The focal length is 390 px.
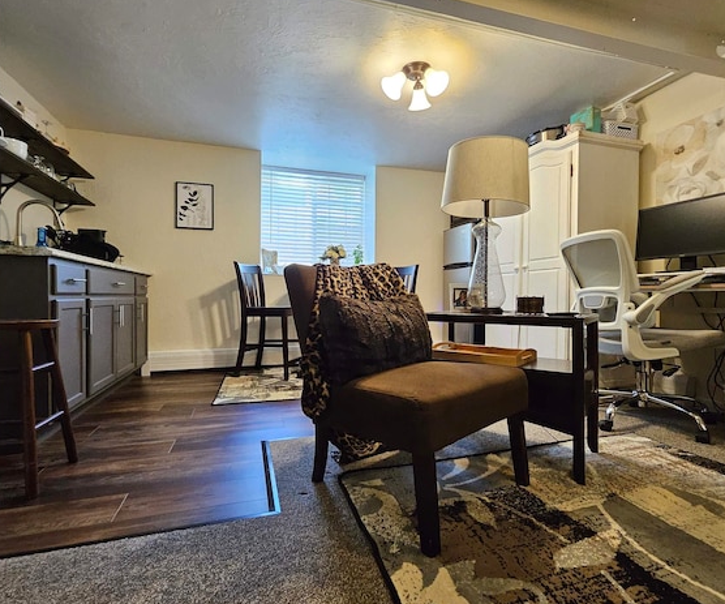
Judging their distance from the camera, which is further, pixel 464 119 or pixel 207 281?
pixel 207 281

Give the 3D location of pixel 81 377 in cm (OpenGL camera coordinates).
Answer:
(-146, -40, -208)

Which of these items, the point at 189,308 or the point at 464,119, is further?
the point at 189,308

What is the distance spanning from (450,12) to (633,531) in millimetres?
2168

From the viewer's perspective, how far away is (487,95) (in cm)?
279

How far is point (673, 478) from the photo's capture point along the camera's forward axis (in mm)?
1373

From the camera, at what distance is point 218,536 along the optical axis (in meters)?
1.09

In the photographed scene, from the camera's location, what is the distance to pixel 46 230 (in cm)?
267

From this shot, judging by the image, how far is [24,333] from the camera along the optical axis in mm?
1354

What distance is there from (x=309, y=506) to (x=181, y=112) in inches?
125

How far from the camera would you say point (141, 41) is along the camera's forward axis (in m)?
2.31

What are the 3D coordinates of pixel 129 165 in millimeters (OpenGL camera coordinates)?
(-2112, 1244, -3671)

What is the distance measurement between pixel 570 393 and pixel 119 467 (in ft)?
5.83

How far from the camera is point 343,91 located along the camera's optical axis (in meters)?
2.83

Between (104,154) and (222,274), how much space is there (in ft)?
4.67

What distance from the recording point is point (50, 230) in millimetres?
2765

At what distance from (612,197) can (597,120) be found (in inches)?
22.7

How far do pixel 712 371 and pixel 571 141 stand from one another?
71.1 inches

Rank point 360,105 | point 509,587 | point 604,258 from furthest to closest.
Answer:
point 360,105 > point 604,258 > point 509,587

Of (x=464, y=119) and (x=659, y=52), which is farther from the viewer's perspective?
(x=464, y=119)

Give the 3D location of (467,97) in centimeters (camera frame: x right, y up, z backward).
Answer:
(78, 149, -282)

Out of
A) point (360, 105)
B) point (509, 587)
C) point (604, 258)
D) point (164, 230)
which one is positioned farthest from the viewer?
point (164, 230)

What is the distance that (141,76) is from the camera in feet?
8.80
